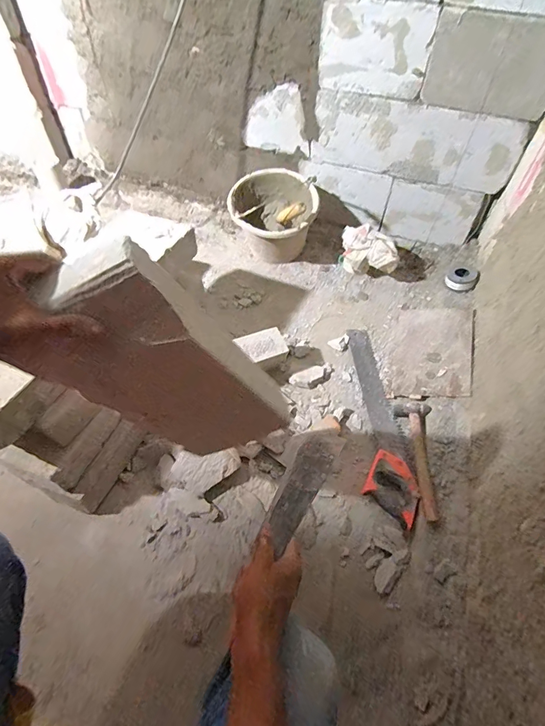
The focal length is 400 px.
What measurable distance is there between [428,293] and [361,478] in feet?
2.192

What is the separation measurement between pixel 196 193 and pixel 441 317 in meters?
0.986

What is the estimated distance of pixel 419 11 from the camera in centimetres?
93.5

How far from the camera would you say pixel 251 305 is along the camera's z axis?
121.3cm

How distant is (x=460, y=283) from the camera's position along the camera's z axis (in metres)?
1.198

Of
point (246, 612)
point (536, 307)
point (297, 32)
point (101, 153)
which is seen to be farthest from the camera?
point (101, 153)

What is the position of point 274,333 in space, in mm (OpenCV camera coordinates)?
(6, -74, 1004)

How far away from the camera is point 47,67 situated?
4.352 feet

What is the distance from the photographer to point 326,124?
1.183 meters

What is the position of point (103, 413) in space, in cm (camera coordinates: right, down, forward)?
(-33.8, 10.1, 79.7)

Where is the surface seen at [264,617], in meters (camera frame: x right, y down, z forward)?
(-0.009, 0.283, 0.443)

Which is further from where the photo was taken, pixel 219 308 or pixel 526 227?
pixel 219 308

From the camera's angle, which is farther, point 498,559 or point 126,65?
point 126,65

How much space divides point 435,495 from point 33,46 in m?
1.754

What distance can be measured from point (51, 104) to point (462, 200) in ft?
4.695

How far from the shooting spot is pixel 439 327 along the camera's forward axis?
1120 mm

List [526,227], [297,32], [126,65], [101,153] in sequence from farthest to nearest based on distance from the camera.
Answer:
[101,153], [126,65], [297,32], [526,227]

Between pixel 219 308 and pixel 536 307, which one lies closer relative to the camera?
pixel 536 307

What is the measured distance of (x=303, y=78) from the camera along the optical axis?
1117 mm

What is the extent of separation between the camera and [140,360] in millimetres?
812

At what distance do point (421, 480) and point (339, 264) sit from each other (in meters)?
0.742

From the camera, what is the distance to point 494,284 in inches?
41.03

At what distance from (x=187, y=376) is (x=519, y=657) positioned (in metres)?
0.723
